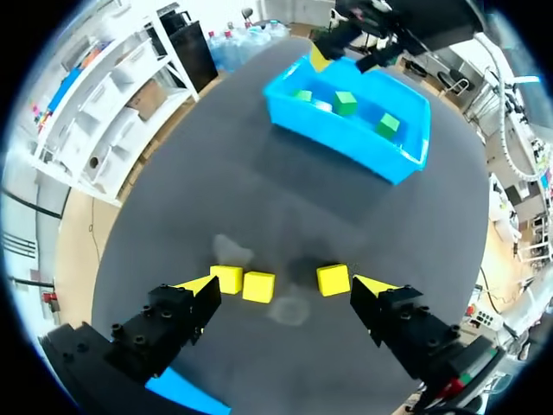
[request] Who's closer to the camera, point x=334, y=257 or point x=141, y=158?
[reply] point x=334, y=257
[request] How far away from the viewer does point x=339, y=347 sit? Use cm.
[reply] 18.8 cm
[request] how far away is point x=274, y=188 from the camera in this shot
Use cm.
[reply] 24.6 cm
[request] Estimate how far from the lens point x=403, y=263 is. Use cm.
[reply] 21.1 cm
[request] Tell me the distance from the camera to point x=341, y=194. Use cm.
[reply] 24.0 cm
[request] please estimate depth for point x=430, y=256
Use cm.
[reply] 21.0 cm
